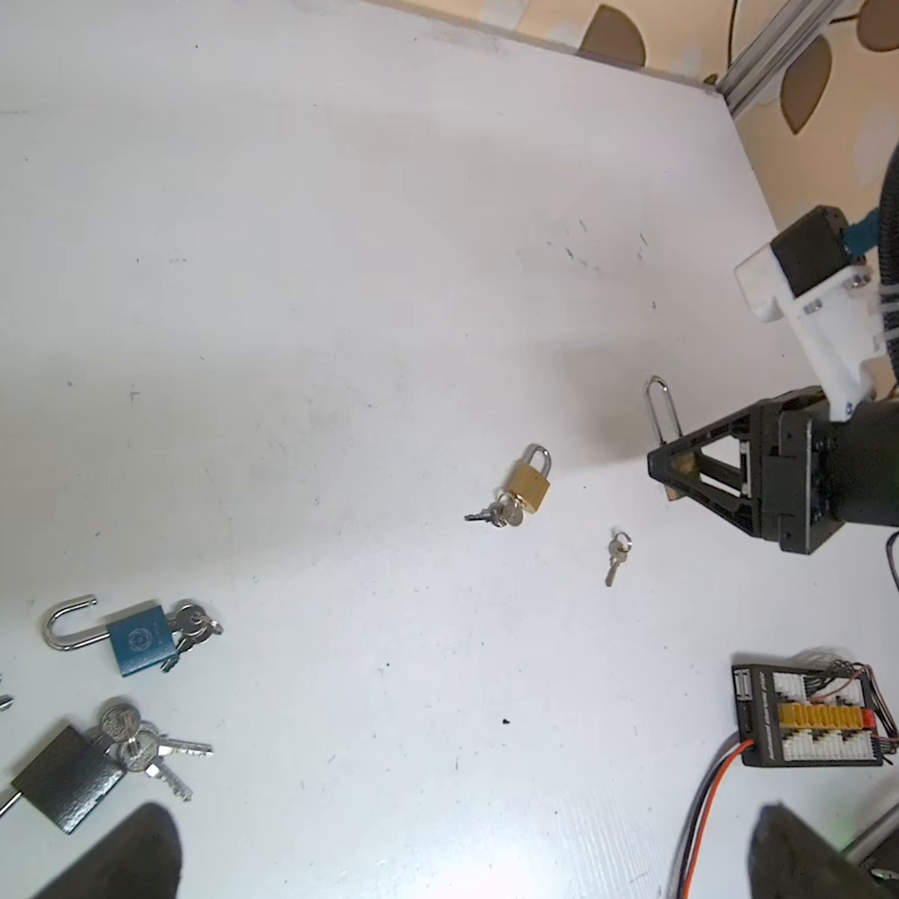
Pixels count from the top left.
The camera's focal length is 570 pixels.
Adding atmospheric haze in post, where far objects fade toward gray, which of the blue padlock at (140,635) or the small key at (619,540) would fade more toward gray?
the small key

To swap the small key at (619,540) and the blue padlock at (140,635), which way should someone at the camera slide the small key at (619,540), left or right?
left

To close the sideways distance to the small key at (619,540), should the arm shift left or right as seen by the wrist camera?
right

